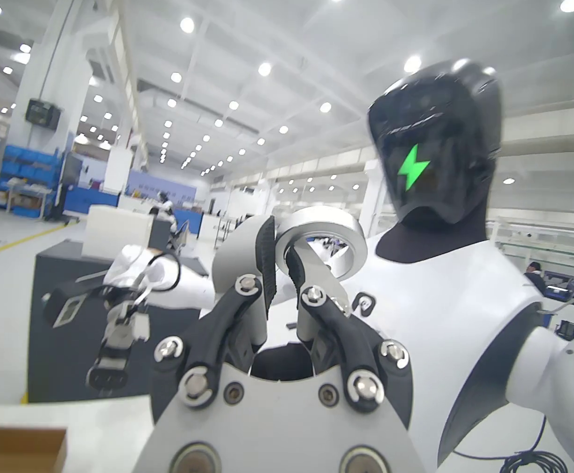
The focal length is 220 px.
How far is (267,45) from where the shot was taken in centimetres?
463.5

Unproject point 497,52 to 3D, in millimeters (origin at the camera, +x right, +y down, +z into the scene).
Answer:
(4004, -3496, 3851)

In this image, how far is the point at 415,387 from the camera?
0.240 m

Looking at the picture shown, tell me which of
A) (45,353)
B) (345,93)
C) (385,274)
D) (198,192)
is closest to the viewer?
(385,274)

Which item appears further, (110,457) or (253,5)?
(253,5)

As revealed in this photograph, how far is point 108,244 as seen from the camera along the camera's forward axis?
1017 millimetres

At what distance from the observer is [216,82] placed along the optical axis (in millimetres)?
5911

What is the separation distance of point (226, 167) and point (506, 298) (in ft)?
28.872

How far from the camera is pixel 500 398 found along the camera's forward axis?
0.763 ft

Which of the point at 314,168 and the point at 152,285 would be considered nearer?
the point at 152,285

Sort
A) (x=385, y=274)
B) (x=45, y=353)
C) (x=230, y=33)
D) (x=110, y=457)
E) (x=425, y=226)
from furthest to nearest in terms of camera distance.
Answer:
1. (x=230, y=33)
2. (x=45, y=353)
3. (x=110, y=457)
4. (x=425, y=226)
5. (x=385, y=274)

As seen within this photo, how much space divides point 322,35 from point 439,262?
570.9 centimetres

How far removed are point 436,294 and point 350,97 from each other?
6.709 meters

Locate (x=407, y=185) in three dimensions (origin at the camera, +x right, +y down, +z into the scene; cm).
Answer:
(18.6, -7.8, 34.5)

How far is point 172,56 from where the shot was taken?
525.5 cm

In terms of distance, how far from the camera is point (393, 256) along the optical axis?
340mm

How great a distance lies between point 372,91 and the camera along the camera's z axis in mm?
5468

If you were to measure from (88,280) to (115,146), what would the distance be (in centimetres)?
794.9

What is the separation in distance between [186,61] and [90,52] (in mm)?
2078

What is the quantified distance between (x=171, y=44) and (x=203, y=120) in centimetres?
246.7

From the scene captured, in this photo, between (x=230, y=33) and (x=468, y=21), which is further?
(x=230, y=33)

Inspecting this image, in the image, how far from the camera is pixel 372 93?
217.31 inches

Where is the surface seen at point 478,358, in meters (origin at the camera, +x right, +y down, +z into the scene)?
(0.199, 0.127, 0.222)
